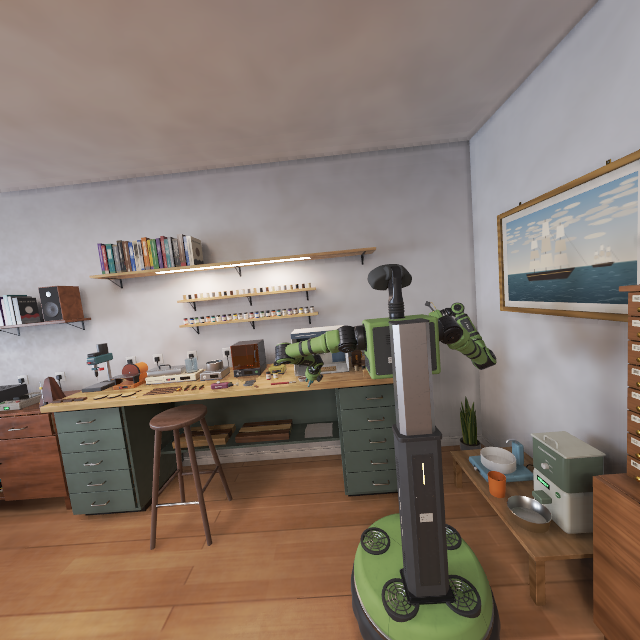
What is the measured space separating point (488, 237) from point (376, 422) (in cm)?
156.6

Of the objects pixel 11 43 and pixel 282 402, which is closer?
pixel 11 43

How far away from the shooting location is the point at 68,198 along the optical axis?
2222mm

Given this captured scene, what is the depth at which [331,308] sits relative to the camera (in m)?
2.26

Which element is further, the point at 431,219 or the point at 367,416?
the point at 431,219

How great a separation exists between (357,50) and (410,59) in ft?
0.92

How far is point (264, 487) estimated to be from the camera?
6.671 feet

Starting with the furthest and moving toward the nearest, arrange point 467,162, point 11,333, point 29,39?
point 11,333
point 467,162
point 29,39

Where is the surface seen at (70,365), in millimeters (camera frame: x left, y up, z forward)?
(2186, -399, 2354)

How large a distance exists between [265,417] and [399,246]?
183.3 centimetres

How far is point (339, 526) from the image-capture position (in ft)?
5.35

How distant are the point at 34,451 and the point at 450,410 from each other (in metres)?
3.18

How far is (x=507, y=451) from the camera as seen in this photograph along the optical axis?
1.66m

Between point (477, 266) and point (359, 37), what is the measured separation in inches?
66.11

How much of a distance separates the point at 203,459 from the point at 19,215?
2.58 m

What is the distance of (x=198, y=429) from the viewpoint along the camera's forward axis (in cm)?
228.3

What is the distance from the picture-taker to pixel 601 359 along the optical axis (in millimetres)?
1236

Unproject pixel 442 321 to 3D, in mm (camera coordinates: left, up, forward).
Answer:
(-510, -6, 1119)

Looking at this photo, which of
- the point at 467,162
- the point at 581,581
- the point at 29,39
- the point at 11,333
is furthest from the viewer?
the point at 11,333

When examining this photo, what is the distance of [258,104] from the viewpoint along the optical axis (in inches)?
59.55

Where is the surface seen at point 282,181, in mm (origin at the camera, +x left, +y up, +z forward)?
(303, 1120, 2172)

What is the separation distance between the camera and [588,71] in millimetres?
1176
